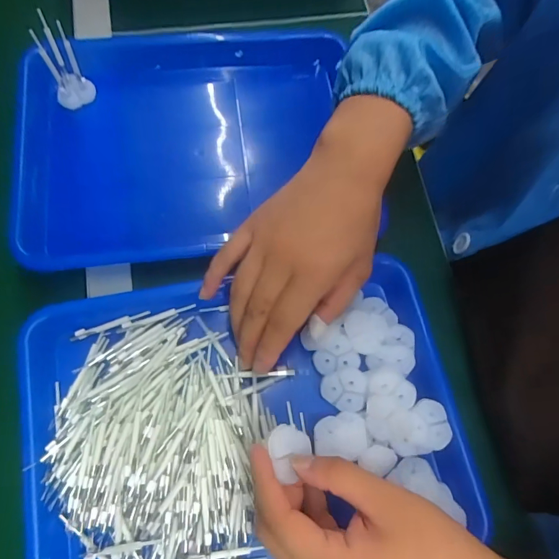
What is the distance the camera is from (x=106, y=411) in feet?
0.927

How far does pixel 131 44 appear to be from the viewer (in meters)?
0.427

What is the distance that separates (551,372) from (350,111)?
22.5 centimetres

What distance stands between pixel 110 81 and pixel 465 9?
32.2 centimetres

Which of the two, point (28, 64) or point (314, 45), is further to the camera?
point (314, 45)

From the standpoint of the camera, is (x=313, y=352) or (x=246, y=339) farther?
(x=313, y=352)

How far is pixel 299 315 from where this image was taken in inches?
11.32

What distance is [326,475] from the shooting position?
0.789 ft

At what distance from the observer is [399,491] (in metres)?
0.237

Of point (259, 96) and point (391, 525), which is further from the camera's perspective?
point (259, 96)

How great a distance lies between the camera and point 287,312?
0.288m

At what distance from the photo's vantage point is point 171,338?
32.8 cm

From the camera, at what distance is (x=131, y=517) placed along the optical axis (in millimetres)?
269

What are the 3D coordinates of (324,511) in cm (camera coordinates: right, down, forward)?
(3.2, 17.0, 27.8)

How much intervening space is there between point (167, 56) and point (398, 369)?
38.6 centimetres

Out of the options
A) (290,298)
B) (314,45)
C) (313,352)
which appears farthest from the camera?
(314,45)

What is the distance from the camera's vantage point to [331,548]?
211 mm

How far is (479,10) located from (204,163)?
248 millimetres

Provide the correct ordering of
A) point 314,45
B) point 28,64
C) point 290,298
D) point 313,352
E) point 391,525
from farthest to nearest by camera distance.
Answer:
point 314,45, point 28,64, point 313,352, point 290,298, point 391,525

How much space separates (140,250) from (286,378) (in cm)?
16.7

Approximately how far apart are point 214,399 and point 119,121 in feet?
1.004

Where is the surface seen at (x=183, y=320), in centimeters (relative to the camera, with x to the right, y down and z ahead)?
(-8.5, 3.7, 34.2)

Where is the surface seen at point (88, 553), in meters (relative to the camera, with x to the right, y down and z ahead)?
(-0.138, 0.198, 0.258)
